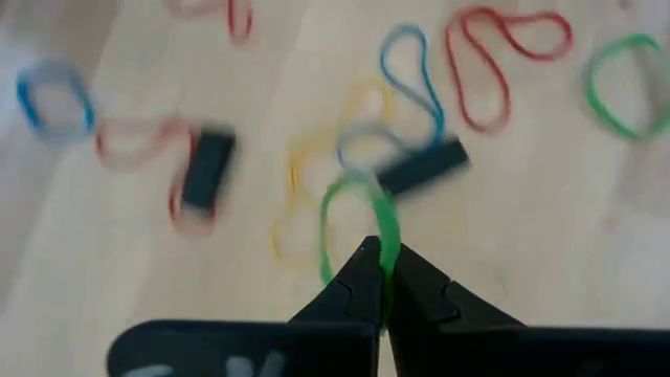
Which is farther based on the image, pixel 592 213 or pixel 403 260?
pixel 592 213

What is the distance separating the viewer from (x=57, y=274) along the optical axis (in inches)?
9.67

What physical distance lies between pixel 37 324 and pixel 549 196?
14.53 inches

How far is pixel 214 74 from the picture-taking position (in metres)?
0.246

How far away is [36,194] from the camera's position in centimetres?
25.2

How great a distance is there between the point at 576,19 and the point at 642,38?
1.67 inches

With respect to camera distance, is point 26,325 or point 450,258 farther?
point 26,325

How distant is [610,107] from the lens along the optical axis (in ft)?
0.719

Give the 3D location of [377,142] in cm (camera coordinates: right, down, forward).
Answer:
(2.7, -3.3, 23.1)

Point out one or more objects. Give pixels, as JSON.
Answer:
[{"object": "green rubber band", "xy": [354, 214]}]

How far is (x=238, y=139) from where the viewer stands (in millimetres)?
241

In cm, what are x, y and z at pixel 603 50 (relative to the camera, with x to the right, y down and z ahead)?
(17.6, -9.3, 22.2)

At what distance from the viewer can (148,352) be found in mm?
36

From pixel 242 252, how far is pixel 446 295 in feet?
0.626

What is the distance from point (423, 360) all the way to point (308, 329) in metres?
0.039

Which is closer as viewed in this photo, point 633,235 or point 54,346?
point 633,235

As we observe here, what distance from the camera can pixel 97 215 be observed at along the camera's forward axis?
246mm

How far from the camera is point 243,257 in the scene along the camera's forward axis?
0.234 metres
